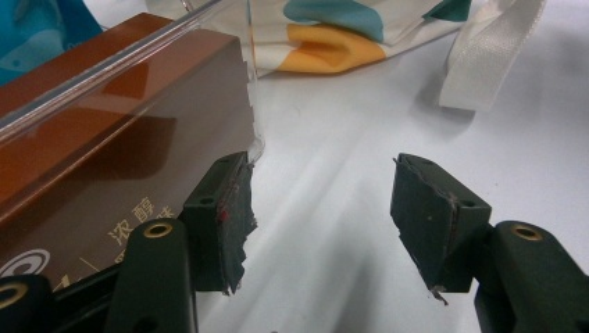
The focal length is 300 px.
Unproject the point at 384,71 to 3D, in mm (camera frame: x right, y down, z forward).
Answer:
(58, -62, 196)

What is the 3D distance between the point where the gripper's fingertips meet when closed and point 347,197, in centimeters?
2.8

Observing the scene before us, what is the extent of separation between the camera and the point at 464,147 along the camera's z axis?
0.155 metres

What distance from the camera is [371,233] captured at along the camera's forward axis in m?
0.125

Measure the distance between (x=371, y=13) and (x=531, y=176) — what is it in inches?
4.77

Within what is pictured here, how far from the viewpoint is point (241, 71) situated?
0.380ft

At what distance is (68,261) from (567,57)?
0.298m

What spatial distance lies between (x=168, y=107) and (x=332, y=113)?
101 millimetres

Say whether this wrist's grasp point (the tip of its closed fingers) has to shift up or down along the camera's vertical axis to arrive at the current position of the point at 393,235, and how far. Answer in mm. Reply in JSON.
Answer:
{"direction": "down", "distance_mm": 21}

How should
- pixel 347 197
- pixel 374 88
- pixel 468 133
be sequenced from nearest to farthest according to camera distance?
pixel 347 197 < pixel 468 133 < pixel 374 88

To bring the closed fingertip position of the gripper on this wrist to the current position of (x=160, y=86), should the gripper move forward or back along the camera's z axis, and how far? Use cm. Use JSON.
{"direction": "back", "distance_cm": 2.5}

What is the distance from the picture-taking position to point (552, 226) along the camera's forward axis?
128 mm

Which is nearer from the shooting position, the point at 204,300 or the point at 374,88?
the point at 204,300

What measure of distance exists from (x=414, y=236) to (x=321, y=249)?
47mm

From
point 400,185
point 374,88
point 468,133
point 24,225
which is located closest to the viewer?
point 24,225

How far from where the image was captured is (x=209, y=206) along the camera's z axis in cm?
6.5

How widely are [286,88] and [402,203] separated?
0.391 feet

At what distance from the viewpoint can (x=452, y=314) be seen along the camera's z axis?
10.6 centimetres

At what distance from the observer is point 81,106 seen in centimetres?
8.3

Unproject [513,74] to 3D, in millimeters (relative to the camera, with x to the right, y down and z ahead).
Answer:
(143, -61, 195)

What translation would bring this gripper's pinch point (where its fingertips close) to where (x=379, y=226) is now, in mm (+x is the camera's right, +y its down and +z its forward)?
(26, 18, 14)

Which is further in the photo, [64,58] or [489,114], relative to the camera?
[489,114]

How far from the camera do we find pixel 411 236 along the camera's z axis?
0.084m

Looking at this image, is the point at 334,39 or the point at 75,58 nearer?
the point at 75,58

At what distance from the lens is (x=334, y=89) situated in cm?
18.5

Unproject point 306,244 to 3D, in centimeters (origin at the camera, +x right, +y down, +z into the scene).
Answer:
(0.5, 3.1, 12.2)

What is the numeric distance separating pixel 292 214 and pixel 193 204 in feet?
0.231
